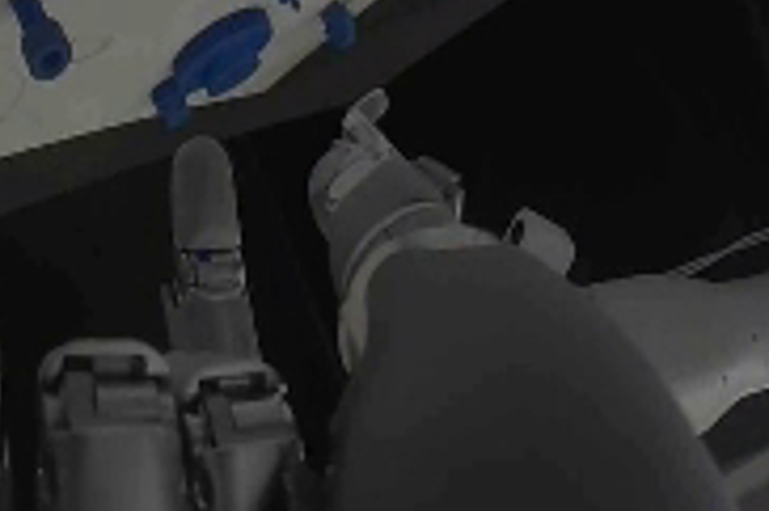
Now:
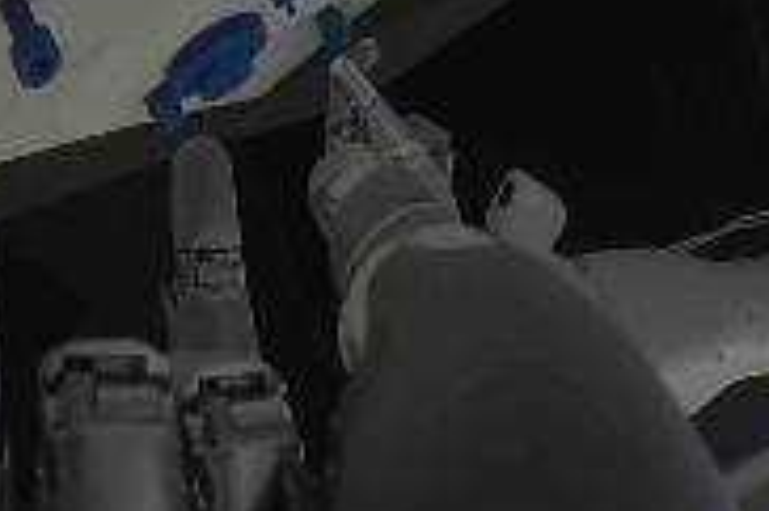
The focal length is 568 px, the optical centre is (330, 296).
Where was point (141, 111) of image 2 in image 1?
[146, 106]
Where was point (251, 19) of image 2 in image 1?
[256, 14]
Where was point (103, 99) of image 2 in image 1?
[110, 93]
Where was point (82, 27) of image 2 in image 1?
[89, 21]
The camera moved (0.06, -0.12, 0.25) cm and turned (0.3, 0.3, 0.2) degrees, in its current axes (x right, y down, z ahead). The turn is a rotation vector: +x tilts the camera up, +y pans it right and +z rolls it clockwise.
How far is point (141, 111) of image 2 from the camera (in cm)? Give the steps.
Same point in image 1: (146, 106)
Lens distortion: too large to triangulate
Estimated depth ≈ 32.9 cm
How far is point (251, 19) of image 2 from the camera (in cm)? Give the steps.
Same point in image 1: (256, 14)
Lens distortion: too large to triangulate
Estimated depth ≈ 29.0 cm
